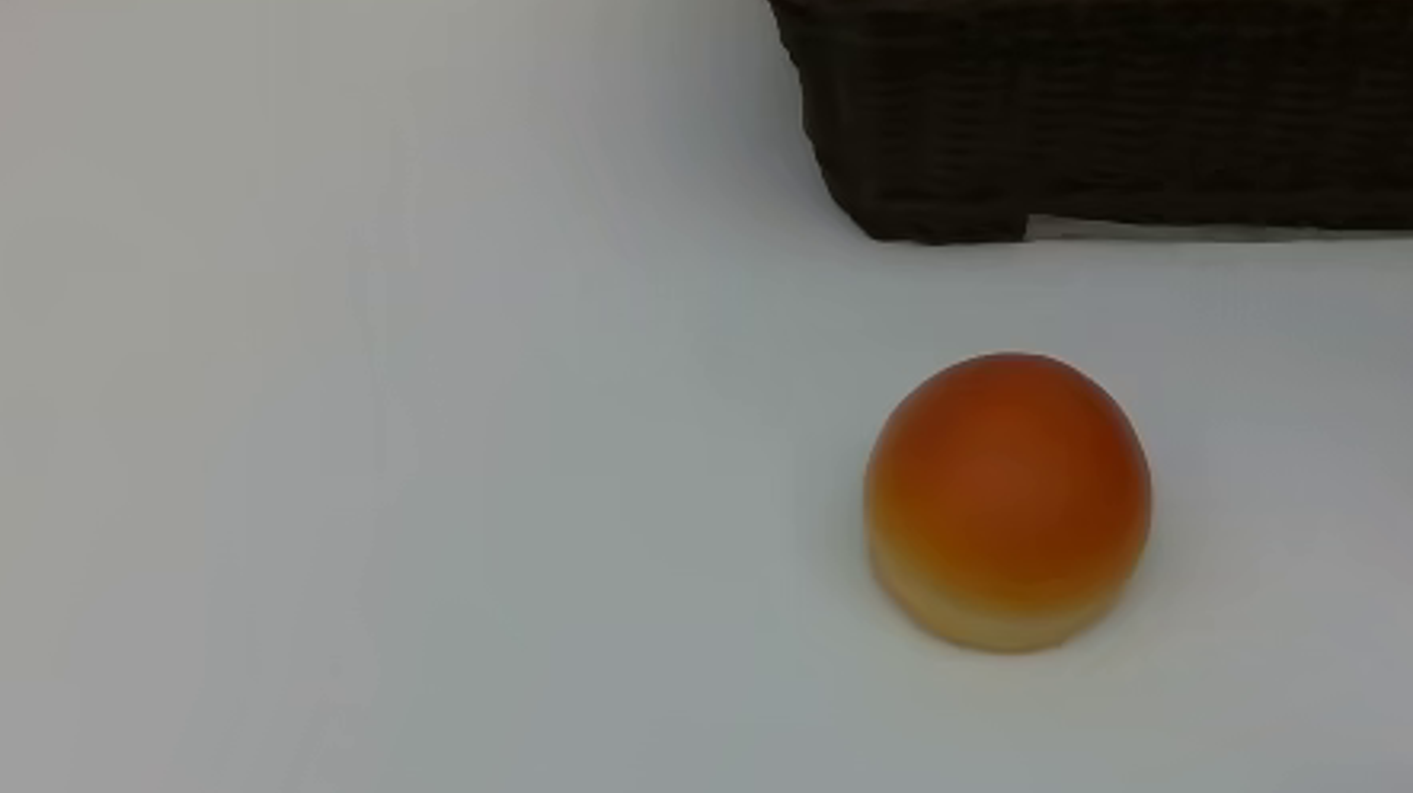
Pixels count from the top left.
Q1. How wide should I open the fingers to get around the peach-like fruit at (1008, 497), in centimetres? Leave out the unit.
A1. 6.4

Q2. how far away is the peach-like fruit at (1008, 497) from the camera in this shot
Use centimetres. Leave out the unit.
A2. 42.3

